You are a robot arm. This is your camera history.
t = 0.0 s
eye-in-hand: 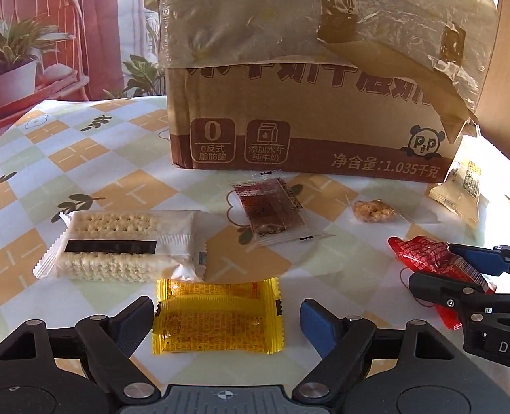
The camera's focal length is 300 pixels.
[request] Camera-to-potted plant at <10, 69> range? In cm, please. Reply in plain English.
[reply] The distance from the camera to the potted plant at <10, 69> comes out to 45.6 cm.
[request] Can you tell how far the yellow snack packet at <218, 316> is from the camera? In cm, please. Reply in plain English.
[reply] Measured from the camera, the yellow snack packet at <218, 316> is 14.2 cm away.
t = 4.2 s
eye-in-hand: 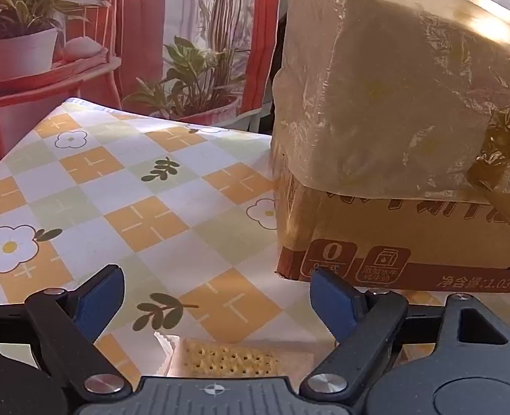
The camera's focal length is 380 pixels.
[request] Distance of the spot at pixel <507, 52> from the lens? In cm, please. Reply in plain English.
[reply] The spot at pixel <507, 52> appears at a camera distance of 16.0 cm.
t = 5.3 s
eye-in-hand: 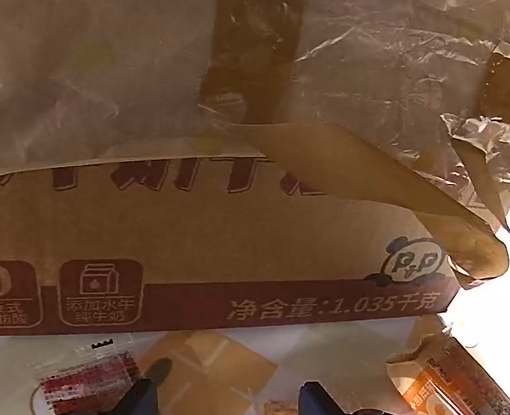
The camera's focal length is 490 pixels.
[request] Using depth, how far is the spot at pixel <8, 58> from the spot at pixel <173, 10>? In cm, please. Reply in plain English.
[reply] The direct distance between the spot at pixel <8, 58> and the spot at pixel <173, 10> works out to 5.1 cm.
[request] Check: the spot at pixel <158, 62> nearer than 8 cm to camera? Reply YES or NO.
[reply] NO.
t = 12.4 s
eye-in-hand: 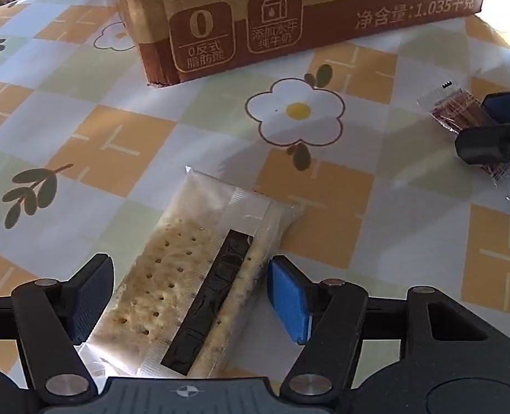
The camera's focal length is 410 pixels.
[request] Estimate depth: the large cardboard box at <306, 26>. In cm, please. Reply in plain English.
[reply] Along the camera's viewing axis, the large cardboard box at <306, 26> is 23.4 cm out.
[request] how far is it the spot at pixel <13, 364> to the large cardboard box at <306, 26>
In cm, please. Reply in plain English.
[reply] The actual distance between the spot at pixel <13, 364> and the large cardboard box at <306, 26> is close to 24.0 cm.
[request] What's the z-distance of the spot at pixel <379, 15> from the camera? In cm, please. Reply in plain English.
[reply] Seen from the camera, the spot at pixel <379, 15> lies at a depth of 25.0 cm.
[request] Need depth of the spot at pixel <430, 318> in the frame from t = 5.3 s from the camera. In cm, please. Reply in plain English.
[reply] The spot at pixel <430, 318> in the frame from t = 5.3 s is at a depth of 28.5 cm.
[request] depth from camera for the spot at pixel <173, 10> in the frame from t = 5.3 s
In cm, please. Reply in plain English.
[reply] The depth of the spot at pixel <173, 10> in the frame from t = 5.3 s is 13.5 cm.
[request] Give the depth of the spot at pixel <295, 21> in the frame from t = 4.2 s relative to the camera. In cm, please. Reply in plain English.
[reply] The spot at pixel <295, 21> in the frame from t = 4.2 s has a depth from the camera of 28.3 cm.
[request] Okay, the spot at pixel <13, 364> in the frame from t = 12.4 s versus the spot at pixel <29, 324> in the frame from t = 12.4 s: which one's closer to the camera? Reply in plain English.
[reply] Of the spot at pixel <13, 364> in the frame from t = 12.4 s and the spot at pixel <29, 324> in the frame from t = 12.4 s, the lower depth value goes to the spot at pixel <29, 324> in the frame from t = 12.4 s.
